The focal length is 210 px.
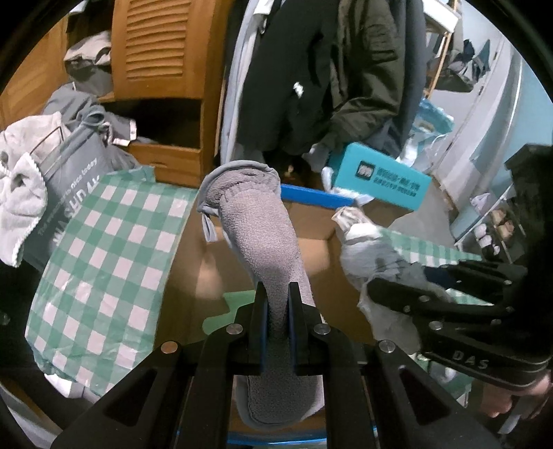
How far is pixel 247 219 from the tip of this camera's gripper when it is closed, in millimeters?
47

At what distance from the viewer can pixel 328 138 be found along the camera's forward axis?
534mm

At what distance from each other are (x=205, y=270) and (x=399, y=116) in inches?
24.54

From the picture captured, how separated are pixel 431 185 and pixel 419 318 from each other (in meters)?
2.000

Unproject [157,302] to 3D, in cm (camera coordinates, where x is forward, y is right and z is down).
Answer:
(27.1, -17.7, 10.4)

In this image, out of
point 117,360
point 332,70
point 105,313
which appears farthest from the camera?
point 332,70

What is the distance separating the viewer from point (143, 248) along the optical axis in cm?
31.0

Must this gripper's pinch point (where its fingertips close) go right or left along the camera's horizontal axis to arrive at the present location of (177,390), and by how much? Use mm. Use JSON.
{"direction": "left", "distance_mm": 33}

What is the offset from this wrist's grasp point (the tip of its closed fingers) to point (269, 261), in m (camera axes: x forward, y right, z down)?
(-0.011, -0.003, -0.018)

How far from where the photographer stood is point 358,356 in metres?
0.064

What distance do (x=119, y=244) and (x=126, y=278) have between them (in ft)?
0.224

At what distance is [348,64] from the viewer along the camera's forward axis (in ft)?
1.458

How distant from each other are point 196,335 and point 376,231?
0.822 feet

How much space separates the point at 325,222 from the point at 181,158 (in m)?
0.647

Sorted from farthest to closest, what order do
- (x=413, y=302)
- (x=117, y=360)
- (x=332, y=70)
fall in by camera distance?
(x=332, y=70)
(x=117, y=360)
(x=413, y=302)

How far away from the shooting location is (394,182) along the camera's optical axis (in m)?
0.559

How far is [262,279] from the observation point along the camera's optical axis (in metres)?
0.114

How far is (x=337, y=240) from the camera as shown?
35.0 cm

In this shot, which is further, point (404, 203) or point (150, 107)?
point (150, 107)

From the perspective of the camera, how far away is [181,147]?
2.298 feet

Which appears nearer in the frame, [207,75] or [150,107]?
[207,75]

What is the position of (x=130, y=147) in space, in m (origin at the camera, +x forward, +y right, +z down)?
(0.671, -0.599, -0.354)

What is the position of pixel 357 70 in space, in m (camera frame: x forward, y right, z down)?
(0.434, 0.232, -0.461)

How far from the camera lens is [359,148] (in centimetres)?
50.4

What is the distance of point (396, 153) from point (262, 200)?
578mm

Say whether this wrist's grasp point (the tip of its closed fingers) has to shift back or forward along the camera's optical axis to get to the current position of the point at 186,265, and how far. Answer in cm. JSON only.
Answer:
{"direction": "forward", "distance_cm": 10.6}

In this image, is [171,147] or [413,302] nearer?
[413,302]
